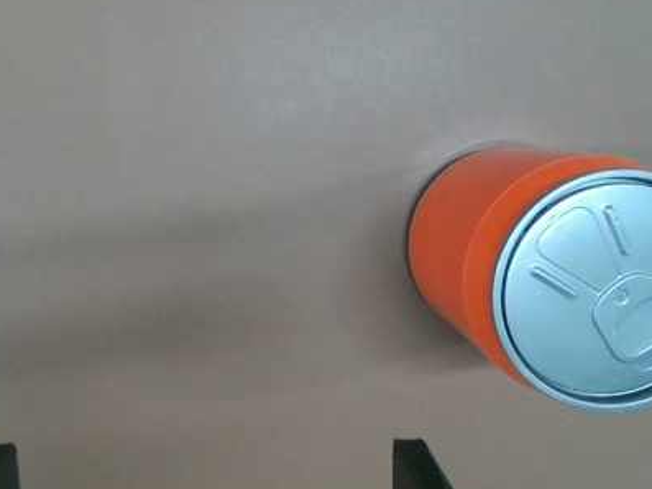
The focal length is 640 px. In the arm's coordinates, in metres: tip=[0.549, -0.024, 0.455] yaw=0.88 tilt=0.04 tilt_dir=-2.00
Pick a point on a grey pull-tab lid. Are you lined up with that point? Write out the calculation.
Grey pull-tab lid: at (618, 273)
Spot straight below the gripper: (251, 220)
Offset right in the image ≈ 0.247 m
Offset up in the image ≈ -0.012 m
Image right, in the arm's axes = (cos(yaw), sin(yaw)) = (cos(0.88), sin(0.88)) = (0.637, 0.771)
Image up, in the arm's axes = (-sin(yaw), cos(yaw)) = (-0.771, 0.637)
Move = offset right × image right + offset up × image up = 0.247 × (0.637, 0.771) + (-0.012) × (-0.771, 0.637) = (0.167, 0.183) m
New position = tip + move = (0.549, -0.024) + (0.167, 0.183) = (0.716, 0.159) m
Distance to move = √(0.167² + 0.183²) = 0.248 m
Lined up (within 0.02 m)? 0.248 ≥ 0.02, so no
